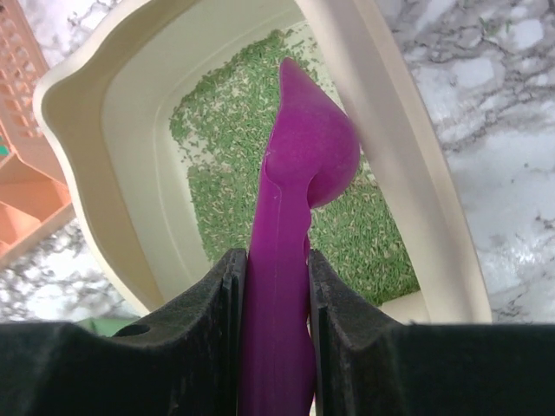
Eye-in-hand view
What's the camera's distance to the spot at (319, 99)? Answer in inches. That's 7.6 inches.
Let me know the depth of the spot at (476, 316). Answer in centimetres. 24.3 centimetres.
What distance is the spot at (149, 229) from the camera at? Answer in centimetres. 37.8 centimetres, roughly.
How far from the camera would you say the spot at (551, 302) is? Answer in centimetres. The depth is 29.8 centimetres.
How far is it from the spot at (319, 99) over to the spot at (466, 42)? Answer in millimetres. Looks like 188 millimetres.
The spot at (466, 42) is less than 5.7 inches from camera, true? Nope
